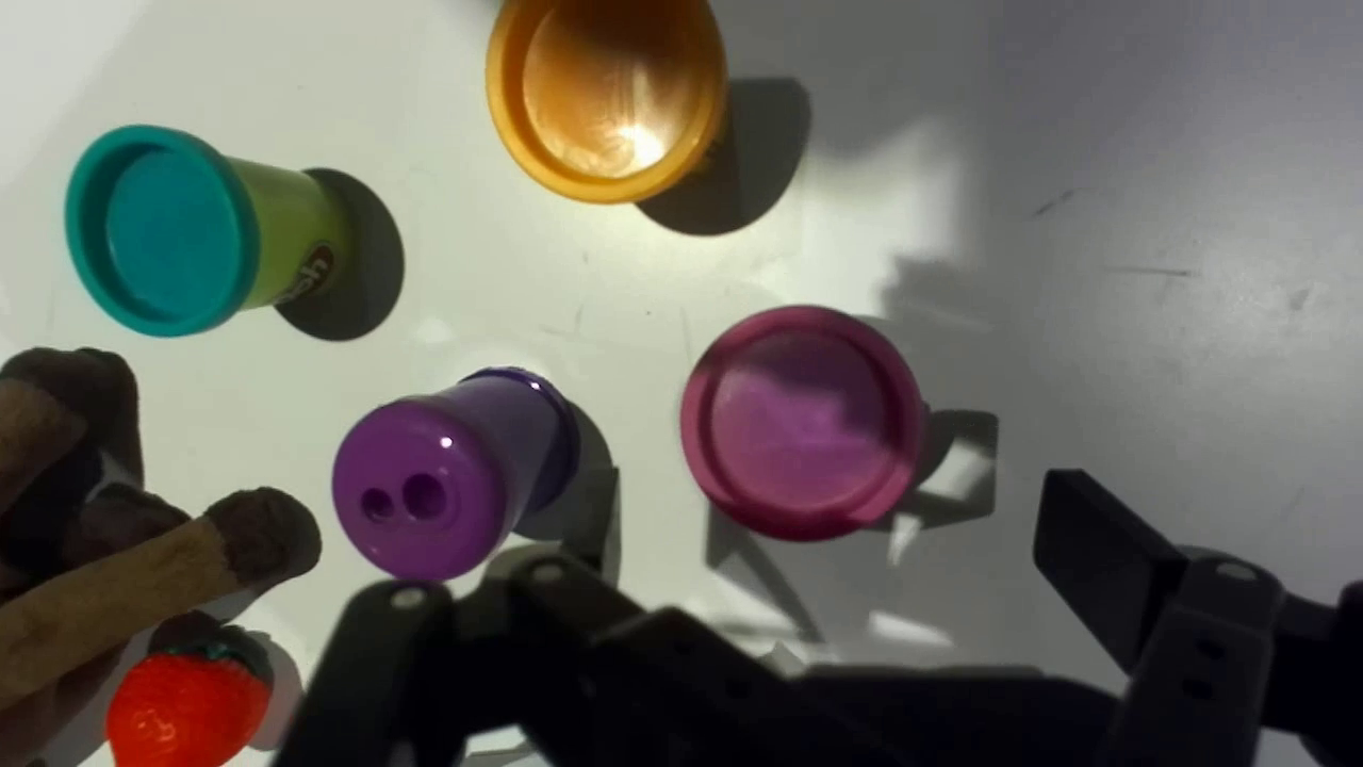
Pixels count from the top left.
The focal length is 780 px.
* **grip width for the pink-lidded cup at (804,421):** 0.05 m
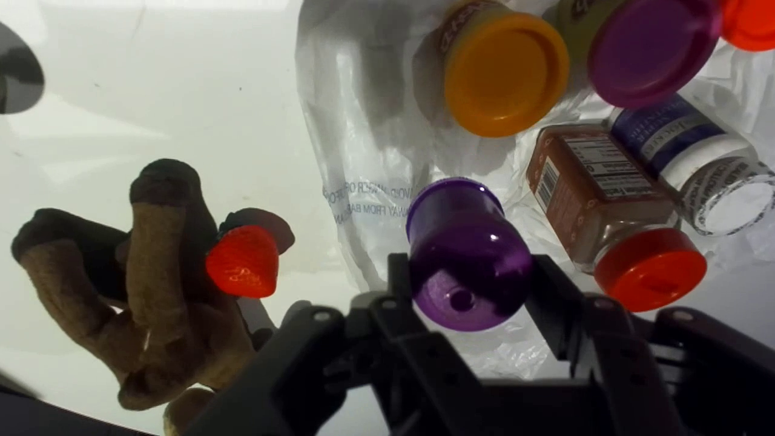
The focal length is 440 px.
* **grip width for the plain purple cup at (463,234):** 0.04 m
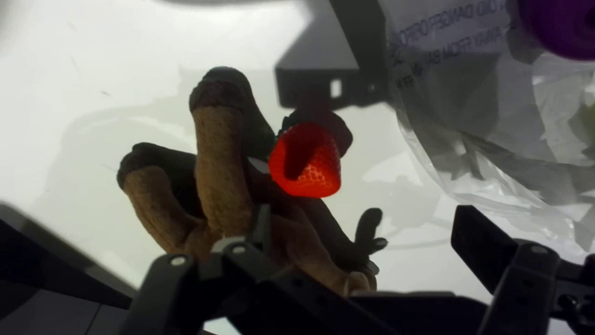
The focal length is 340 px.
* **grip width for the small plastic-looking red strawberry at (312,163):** 0.04 m
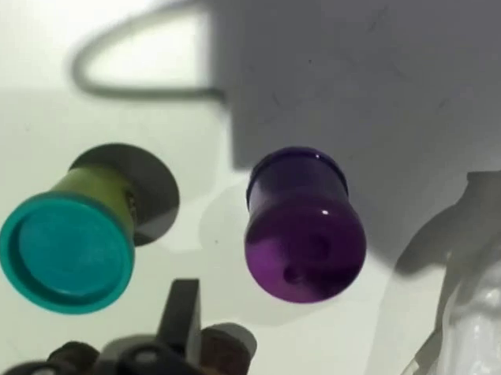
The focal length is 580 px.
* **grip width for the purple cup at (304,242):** 0.04 m
